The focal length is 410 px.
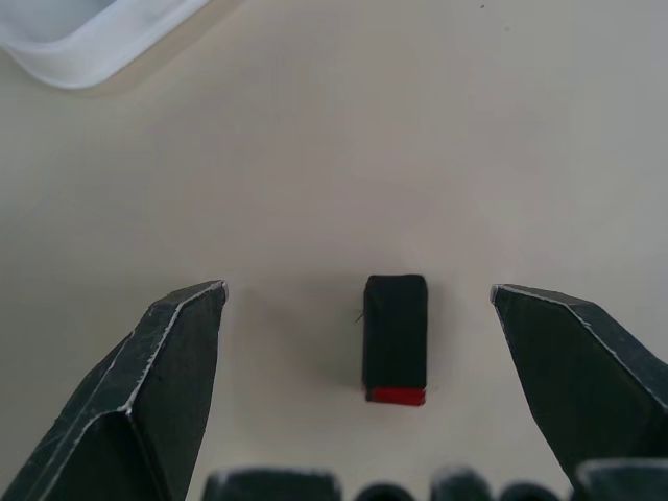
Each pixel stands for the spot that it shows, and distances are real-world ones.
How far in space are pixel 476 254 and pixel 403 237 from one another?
0.02 metres

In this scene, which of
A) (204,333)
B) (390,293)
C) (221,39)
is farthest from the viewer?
(221,39)

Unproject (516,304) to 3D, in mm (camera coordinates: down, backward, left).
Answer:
(12, -89, -41)

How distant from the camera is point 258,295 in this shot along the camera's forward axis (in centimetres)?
11.0

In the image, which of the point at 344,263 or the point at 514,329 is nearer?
the point at 514,329

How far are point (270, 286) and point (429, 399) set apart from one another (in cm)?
4.9

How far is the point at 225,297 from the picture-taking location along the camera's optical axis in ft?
0.36

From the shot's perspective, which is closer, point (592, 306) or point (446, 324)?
point (592, 306)

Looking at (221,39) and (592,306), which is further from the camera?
(221,39)

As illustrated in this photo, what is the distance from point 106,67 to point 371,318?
0.11m

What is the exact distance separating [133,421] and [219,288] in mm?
38

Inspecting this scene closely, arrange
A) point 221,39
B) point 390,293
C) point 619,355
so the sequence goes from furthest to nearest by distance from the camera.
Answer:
point 221,39
point 390,293
point 619,355

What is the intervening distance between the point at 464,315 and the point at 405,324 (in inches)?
0.68

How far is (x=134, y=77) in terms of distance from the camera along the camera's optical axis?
12.5cm

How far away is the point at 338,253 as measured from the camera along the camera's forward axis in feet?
0.38

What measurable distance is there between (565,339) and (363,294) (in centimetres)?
4.9

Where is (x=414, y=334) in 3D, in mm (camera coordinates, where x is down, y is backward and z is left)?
(20, -101, -21)

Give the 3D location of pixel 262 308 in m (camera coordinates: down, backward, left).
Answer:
(0.015, -0.109, 0.018)

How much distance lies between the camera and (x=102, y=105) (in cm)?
12.3

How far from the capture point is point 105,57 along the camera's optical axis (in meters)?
0.12

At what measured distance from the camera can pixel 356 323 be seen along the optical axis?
10.8 centimetres

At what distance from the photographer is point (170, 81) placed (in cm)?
12.6

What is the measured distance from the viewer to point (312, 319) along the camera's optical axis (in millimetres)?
108
